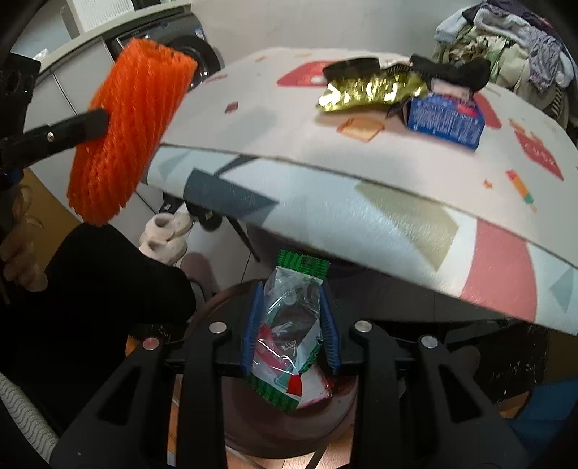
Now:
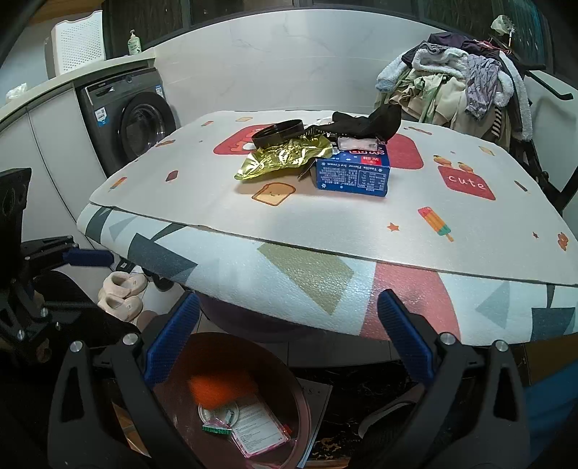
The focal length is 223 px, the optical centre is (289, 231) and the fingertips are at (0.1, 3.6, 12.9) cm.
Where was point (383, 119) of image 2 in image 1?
[482, 69]
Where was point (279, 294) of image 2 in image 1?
[382, 242]
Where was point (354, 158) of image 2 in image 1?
[449, 104]
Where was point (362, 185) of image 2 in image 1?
[455, 133]
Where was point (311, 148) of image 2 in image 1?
[403, 85]
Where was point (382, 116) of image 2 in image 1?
[482, 66]
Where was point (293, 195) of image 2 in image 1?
[383, 133]
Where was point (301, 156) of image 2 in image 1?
[393, 92]
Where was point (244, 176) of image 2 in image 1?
[328, 107]
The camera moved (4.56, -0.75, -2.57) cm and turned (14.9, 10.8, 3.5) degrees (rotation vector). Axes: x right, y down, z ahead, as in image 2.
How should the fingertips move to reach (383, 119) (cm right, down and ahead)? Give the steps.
Same point in image 1: (482, 69)
Lens distortion: too large to triangulate
Depth ≈ 20.8 cm
Right of the camera ≈ 10.4 cm
Down from the camera ≈ -12.4 cm
Offset = (right, down, depth) − fingertips = (10.4, -12.4, 20.8) − (0.1, 3.6, 12.9) = (10.3, -16.0, 7.9) cm
Between the fingers? no
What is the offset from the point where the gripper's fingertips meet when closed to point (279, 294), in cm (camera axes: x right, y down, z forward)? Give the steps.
Same point in image 1: (382, 242)
Lens distortion: too large to triangulate
Depth ≈ 16.9 cm
Right of the camera ≈ -0.7 cm
Down from the camera ≈ 5.0 cm
Offset = (right, down, depth) − fingertips = (-0.7, 5.0, 16.9) − (0.1, 3.6, 12.9) = (-0.8, 1.4, 4.0) cm
Between the fingers? no
